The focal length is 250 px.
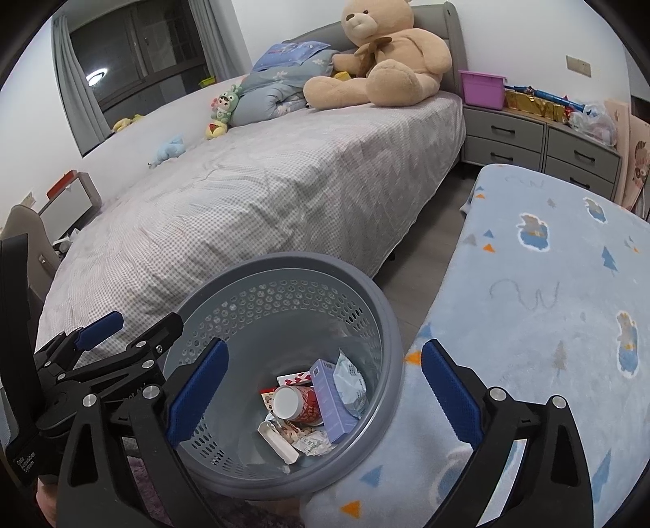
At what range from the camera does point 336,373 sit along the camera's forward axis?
1.055ft

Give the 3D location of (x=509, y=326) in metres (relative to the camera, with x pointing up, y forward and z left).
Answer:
(-0.051, 0.182, -0.172)

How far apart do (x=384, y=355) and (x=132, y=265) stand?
376 mm

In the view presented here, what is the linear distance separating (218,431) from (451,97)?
4.692 ft

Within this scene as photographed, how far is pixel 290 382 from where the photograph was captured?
39.6 centimetres

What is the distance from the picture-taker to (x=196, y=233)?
33.8 cm

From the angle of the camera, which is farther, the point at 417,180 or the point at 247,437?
the point at 417,180

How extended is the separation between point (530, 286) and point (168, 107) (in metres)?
1.982

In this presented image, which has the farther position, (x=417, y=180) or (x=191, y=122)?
(x=191, y=122)

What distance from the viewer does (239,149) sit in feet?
2.084

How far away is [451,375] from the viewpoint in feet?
0.260

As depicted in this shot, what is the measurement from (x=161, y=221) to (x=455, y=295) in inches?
18.85

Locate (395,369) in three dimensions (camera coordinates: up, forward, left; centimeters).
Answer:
(-7.0, 16.4, -5.0)

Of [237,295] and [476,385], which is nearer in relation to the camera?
[476,385]

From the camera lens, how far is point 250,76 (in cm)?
118.6

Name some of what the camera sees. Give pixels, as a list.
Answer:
- blanket-covered table [548,284]

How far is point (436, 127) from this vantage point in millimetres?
749

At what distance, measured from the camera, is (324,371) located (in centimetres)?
36.6
